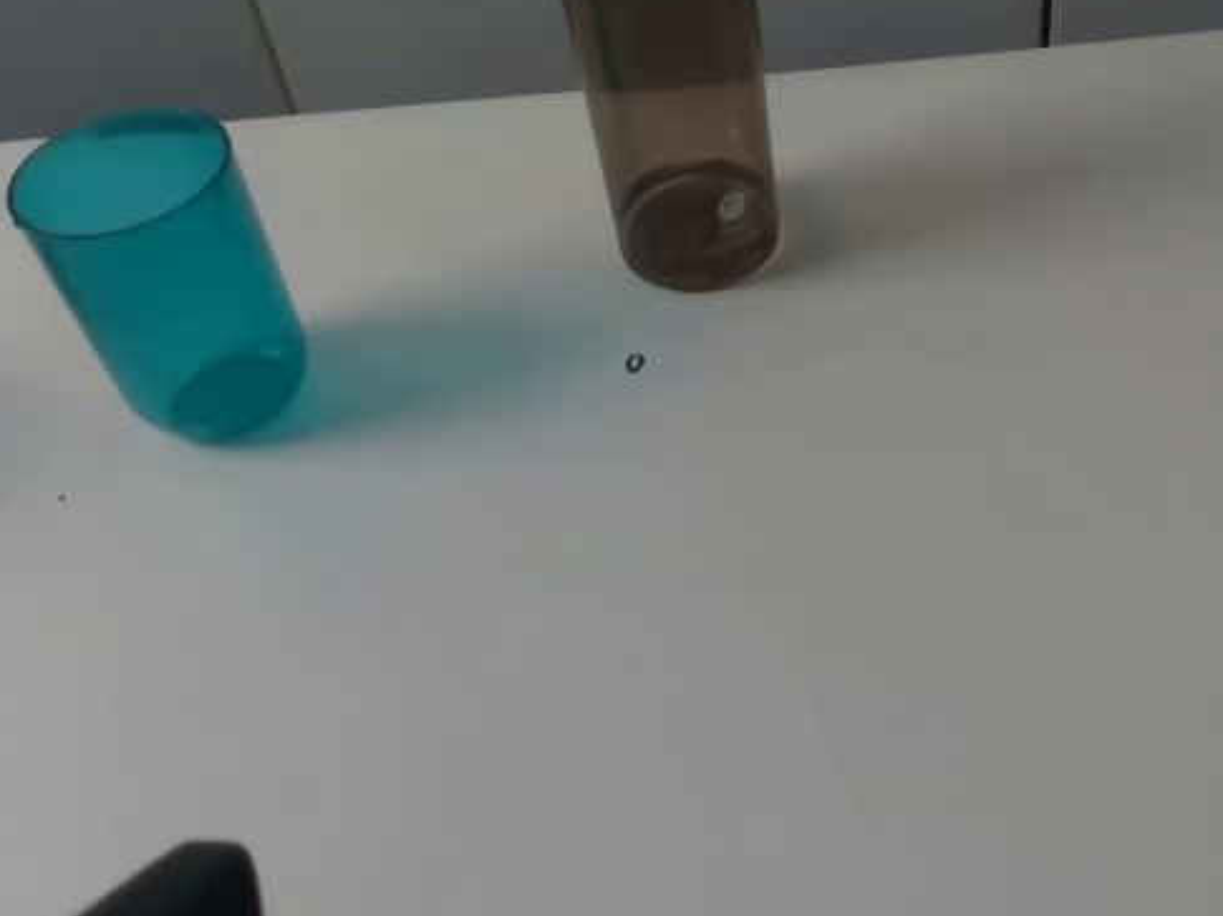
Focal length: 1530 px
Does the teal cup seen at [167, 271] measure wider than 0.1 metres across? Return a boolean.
False
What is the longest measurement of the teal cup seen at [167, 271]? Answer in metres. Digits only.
0.092
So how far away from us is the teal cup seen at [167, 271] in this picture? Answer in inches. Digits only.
15.8
